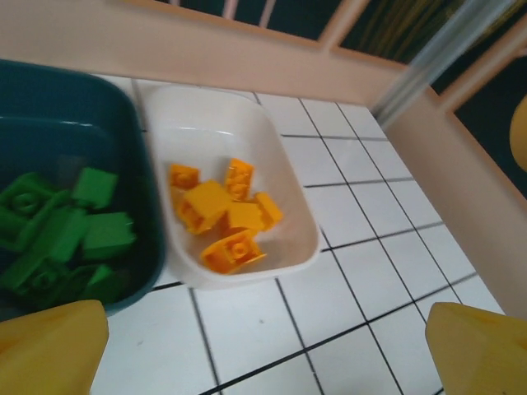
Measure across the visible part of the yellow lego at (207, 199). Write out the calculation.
Actual size ≈ 5.0 cm
Edge pixels: (184, 223), (221, 187)
Size in the image = sqrt((221 - 184)^2 + (223 - 187)^2) = 52 px
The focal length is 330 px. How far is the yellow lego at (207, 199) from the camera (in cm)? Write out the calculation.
Distance = focal length * actual size / size in the image = 330 * 5.0 / 52 = 31.7 cm
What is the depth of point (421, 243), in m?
0.53
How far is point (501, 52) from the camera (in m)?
0.56
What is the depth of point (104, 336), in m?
0.09
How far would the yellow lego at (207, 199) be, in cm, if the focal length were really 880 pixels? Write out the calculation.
Distance = focal length * actual size / size in the image = 880 * 5.0 / 52 = 84.6 cm
